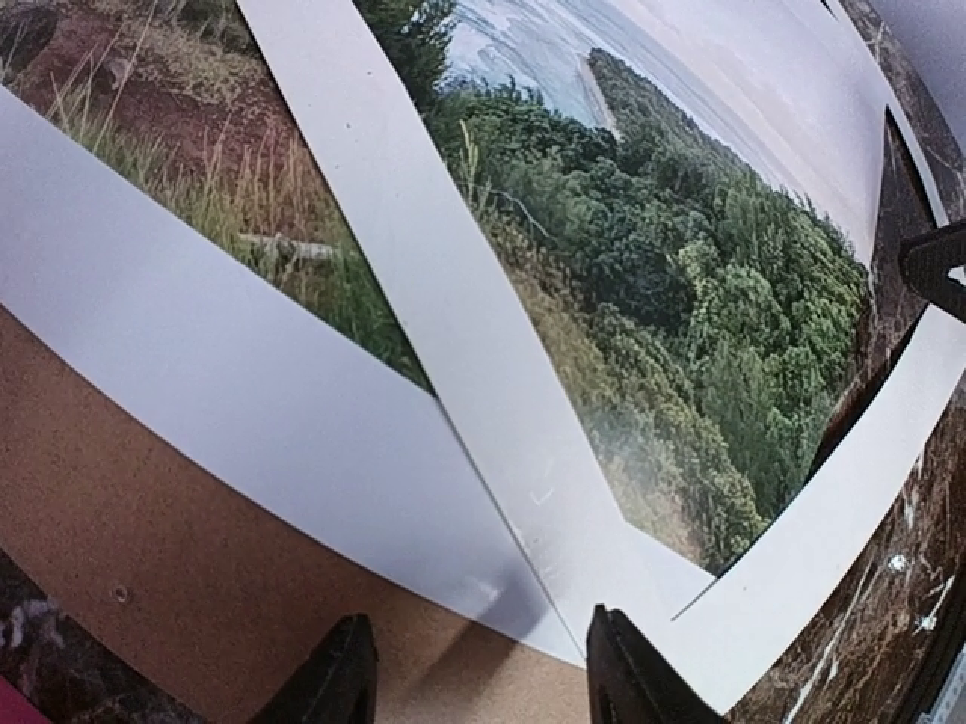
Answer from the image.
1. which direction should the robot hand go, and how much, to face the brown backing board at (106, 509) straight on
1. 3 inches to the right, then 1 inch down
2. 3 inches to the right, then 1 inch up
3. 3 inches to the left, then 1 inch down
4. 3 inches to the left, then 1 inch up
4
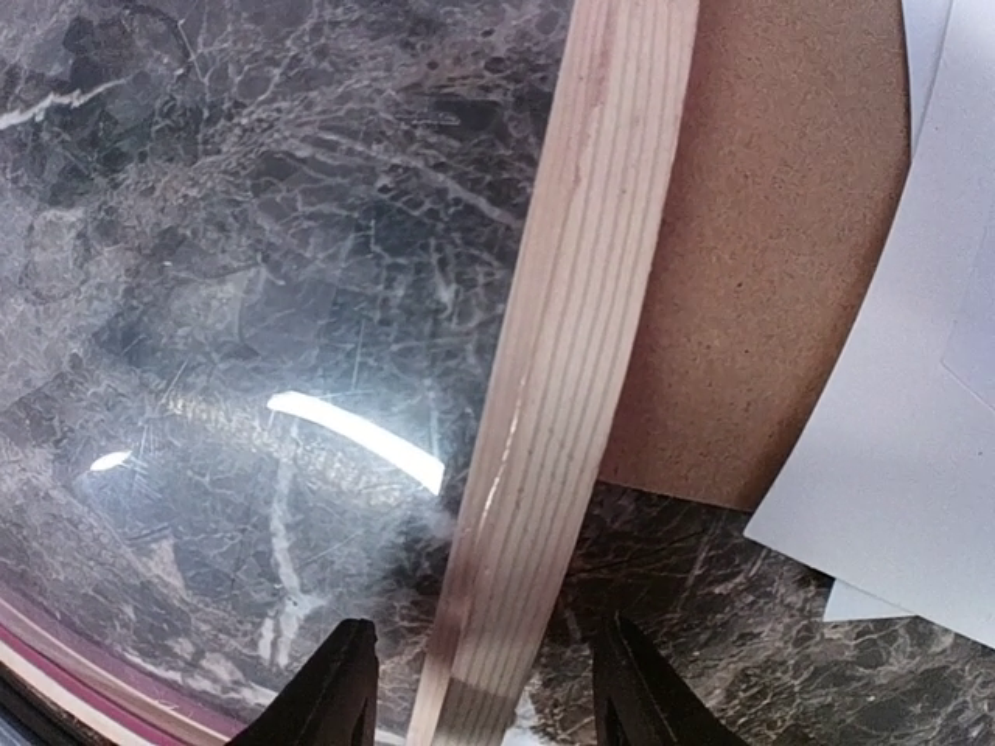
2. which direction should the robot hand go, and how much, to face the brown backing board at (793, 154) straight on
1. 2 inches to the right, then 3 inches up
2. 2 inches to the left, then 3 inches up
3. 2 inches to the right, then 3 inches down
4. 2 inches to the left, then 3 inches down
1
